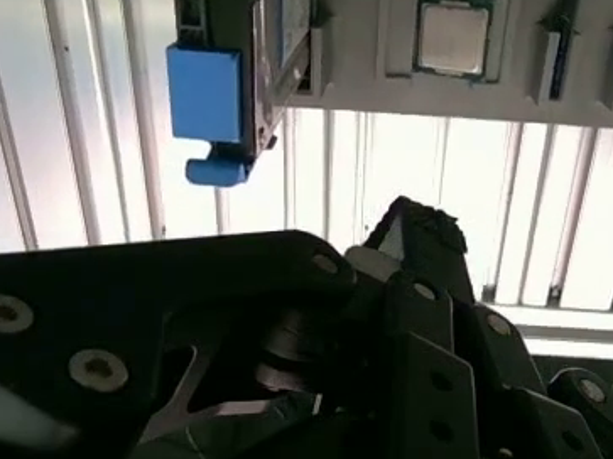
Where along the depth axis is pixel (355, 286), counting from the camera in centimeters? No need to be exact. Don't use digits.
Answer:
Twelve centimetres.
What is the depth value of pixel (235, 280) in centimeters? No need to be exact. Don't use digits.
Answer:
Ten centimetres.
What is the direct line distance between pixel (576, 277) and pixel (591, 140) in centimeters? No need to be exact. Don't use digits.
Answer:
Eight centimetres.
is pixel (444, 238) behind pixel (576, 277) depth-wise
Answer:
No.
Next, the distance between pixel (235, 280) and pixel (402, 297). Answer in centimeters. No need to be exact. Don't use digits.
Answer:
Three centimetres.
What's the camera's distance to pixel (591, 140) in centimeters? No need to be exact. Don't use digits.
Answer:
Thirty-five centimetres.
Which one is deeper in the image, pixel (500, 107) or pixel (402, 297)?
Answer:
Pixel (500, 107).
